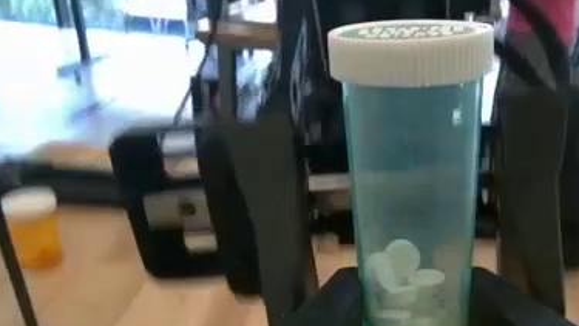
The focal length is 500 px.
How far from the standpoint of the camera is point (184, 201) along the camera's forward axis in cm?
18.0

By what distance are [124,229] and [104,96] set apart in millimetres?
3349

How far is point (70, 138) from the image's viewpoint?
3014 mm

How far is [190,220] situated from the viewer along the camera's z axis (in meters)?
0.18

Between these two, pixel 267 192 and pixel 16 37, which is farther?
pixel 16 37

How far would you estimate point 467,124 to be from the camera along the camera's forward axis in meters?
0.08

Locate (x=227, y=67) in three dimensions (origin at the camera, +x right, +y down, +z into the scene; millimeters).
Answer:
(-217, -345, 1914)

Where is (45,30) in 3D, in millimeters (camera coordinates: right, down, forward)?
(-1939, -1056, 4446)

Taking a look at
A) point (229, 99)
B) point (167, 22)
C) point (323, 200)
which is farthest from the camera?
point (167, 22)

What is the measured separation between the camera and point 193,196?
17.9cm

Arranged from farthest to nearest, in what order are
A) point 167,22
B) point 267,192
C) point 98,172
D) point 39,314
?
point 167,22
point 98,172
point 39,314
point 267,192

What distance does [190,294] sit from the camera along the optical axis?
0.48 m

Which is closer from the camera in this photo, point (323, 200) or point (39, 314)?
point (323, 200)

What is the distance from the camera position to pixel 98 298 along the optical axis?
0.48 metres

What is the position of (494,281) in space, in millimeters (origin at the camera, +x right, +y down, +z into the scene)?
(39, 23, 90)

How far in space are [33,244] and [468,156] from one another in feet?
1.70

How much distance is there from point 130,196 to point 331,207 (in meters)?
0.07

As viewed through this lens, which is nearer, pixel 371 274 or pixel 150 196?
pixel 371 274

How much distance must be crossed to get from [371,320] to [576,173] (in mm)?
87

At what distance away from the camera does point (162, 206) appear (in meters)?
0.18

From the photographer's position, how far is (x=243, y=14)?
2130 mm

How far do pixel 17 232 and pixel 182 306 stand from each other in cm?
17.5

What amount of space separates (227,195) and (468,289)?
9.0cm
